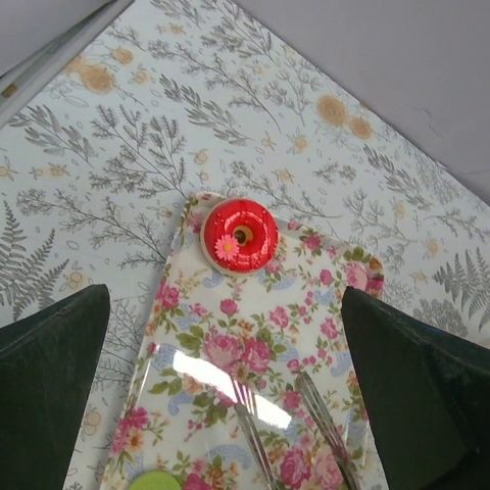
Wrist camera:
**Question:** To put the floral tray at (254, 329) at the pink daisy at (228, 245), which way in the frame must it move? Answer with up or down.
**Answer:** Up.

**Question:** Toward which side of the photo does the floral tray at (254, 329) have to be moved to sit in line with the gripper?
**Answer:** Left.

